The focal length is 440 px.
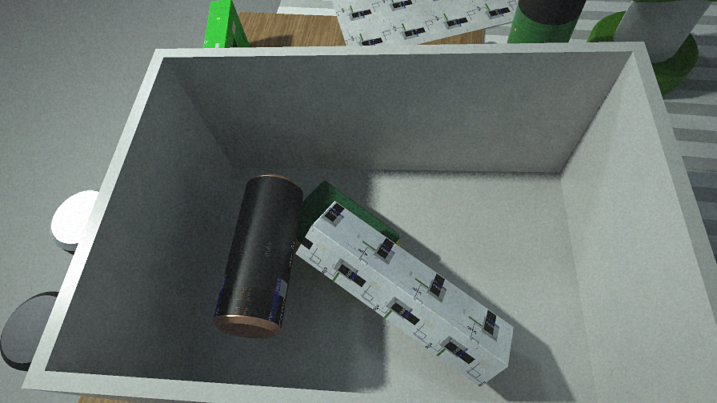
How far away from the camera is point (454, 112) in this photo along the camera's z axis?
39.1cm

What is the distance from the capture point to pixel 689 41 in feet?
1.623

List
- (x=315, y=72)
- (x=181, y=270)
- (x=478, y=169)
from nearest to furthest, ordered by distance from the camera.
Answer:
(x=315, y=72) → (x=181, y=270) → (x=478, y=169)

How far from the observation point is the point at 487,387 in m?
0.373

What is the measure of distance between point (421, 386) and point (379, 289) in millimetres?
103

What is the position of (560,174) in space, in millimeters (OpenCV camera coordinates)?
(213, -28, 461)

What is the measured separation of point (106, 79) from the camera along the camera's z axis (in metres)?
1.580

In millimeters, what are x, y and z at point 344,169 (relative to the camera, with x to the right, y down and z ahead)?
(-16, -35, 489)

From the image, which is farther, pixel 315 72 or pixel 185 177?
pixel 185 177

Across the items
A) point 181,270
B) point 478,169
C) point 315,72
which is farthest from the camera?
point 478,169

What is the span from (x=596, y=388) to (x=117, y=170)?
41.2cm

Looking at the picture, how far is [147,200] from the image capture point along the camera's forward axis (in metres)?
0.339

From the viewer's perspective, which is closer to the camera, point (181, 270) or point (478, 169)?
point (181, 270)

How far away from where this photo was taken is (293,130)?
43.3 centimetres

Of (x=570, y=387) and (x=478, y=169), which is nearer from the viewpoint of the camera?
(x=570, y=387)

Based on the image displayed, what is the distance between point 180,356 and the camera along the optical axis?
1.295 ft

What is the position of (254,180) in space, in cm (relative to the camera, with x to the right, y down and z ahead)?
(-9.3, -1.9, 38.8)

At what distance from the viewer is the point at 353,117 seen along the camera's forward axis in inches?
16.03

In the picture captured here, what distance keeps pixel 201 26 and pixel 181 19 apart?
10.1 cm

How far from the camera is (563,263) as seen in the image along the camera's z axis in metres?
0.418

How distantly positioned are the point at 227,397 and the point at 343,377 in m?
0.174

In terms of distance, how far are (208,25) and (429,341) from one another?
0.429 metres

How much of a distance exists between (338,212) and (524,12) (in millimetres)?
266
